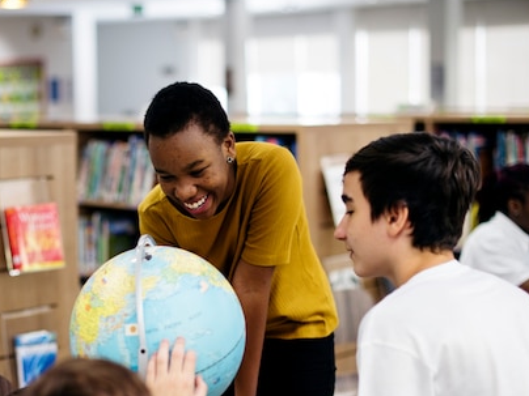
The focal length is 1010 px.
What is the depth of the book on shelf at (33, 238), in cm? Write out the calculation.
Edge pixels: (29, 205), (37, 271)
Real span ~ 29.2 cm
Apparent span = sqrt((37 - 29)**2 + (271 - 205)**2) = 66 px
Distance = focal length * real span / apparent span = 1010 * 29.2 / 66 = 446.8 cm
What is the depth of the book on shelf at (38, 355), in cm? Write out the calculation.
Edge pixels: (25, 332), (25, 386)
Real span ~ 23.8 cm
Apparent span = 386 - 332 = 54 px
Distance = focal length * real span / apparent span = 1010 * 23.8 / 54 = 445.1 cm
